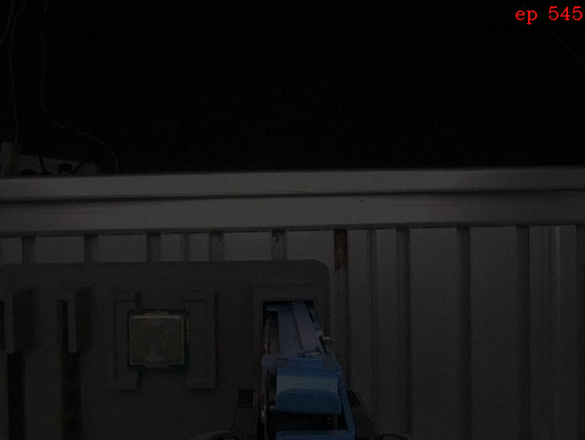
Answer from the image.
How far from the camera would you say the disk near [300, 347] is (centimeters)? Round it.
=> 17 centimeters.
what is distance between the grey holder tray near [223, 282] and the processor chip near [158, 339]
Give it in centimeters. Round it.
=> 5 centimeters.
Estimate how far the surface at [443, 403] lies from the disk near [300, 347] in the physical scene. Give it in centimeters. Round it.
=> 18 centimeters.
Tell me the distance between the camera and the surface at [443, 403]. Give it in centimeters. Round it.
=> 30 centimeters.
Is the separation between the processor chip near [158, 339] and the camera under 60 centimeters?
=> Yep.
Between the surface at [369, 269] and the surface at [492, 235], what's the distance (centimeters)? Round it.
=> 8 centimeters.
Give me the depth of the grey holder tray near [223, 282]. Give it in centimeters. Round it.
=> 28 centimeters.
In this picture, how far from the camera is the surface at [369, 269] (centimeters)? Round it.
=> 30 centimeters.
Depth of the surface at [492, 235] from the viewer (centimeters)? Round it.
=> 31 centimeters.
